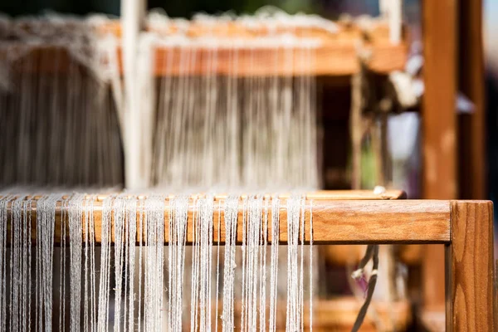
[request] What is the Euclidean distance between the loom top rail at (256, 59) and the spot at (64, 134)? Give it in cm.
[reply] Around 34.8 cm
[request] Please tell me the depth of the loom top rail at (256, 59) as seen from the camera. Give it in cm.
[reply] Around 106.0 cm
[request] What is the distance between the camera and the spot at (64, 134)? Give it in cm.
[reply] Around 114.9 cm
[request] distance the spot at (383, 57) and the spot at (261, 114)
Give it in cm.
[reply] Around 21.4 cm
[request] What depth does the camera see the spot at (213, 129) at? Give it in cm.
[reply] Around 112.7 cm
[request] Is the gap between the camera and the spot at (261, 114) smaller than 300 cm?
[reply] Yes
[request] Depth of the spot at (383, 57) from the viewer? Give it in cm.
[reply] Around 104.0 cm
